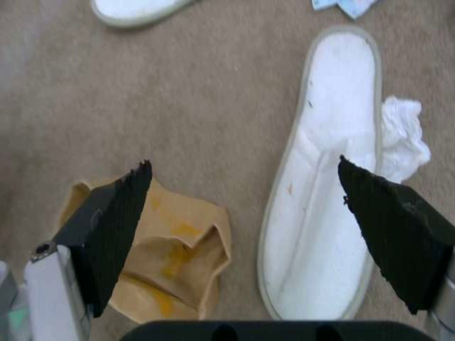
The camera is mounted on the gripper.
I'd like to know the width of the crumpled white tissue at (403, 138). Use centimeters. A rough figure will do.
4 centimeters
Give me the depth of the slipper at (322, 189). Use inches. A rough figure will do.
9 inches
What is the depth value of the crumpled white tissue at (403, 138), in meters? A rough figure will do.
0.24 meters
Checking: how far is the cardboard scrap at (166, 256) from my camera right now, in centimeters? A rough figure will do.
26 centimeters
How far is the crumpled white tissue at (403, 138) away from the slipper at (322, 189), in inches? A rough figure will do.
4 inches
